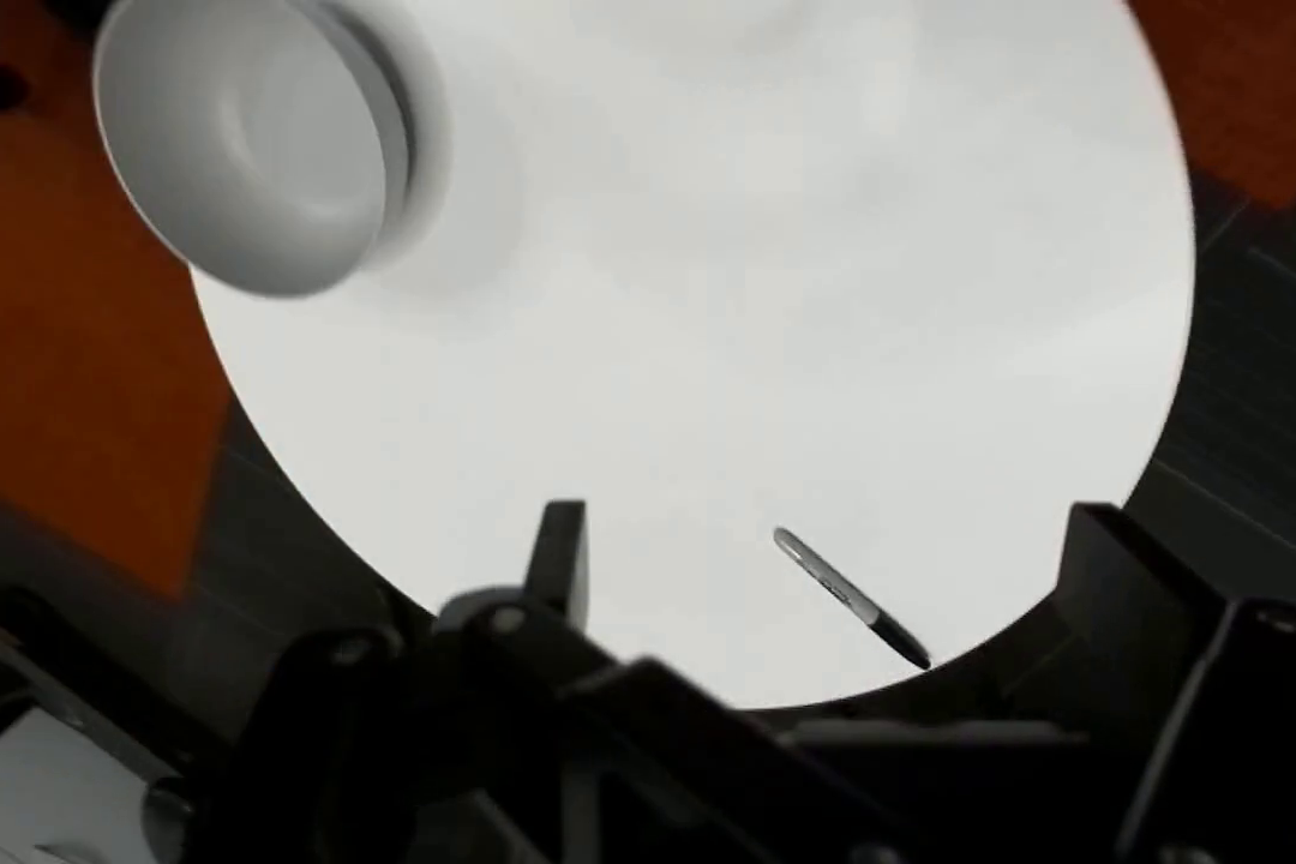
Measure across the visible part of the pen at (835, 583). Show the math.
Actual size ≈ 14.0 cm
Edge pixels: (774, 531), (932, 666)
Apparent size = sqrt((932 - 774)^2 + (666 - 531)^2) = 208 px
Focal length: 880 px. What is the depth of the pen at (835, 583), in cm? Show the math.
Depth = focal length * actual size / apparent size = 880 * 14.0 / 208 = 59.2 cm
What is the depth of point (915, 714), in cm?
159.0
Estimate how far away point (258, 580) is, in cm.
184.5
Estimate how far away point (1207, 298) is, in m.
1.125
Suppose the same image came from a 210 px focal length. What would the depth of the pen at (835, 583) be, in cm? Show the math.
Depth = focal length * actual size / apparent size = 210 * 14.0 / 208 = 14.1 cm
